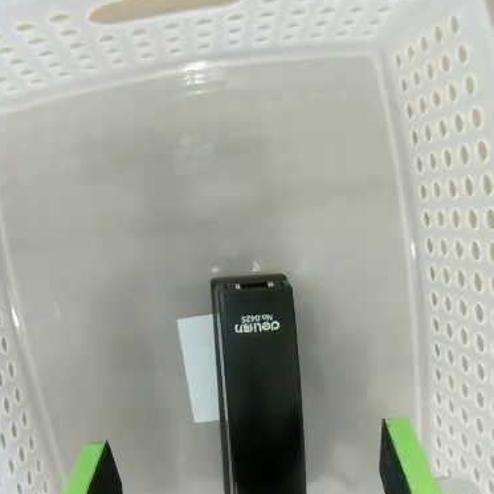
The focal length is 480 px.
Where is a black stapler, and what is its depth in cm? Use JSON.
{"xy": [260, 428], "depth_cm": 17.1}
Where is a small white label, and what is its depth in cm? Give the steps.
Pixel: (200, 368)
Endpoints: (194, 316), (209, 421)
Apparent size = √((209 − 194)² + (421 − 316)²) = 106 px
Real size ≈ 5.0 cm
Depth = focal length × real size / apparent size = 480 × 5.0 / 106 = 22.6 cm
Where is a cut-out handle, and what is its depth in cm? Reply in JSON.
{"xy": [167, 4], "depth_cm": 14.1}
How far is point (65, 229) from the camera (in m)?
0.20
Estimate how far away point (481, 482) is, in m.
0.17
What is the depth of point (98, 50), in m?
0.16
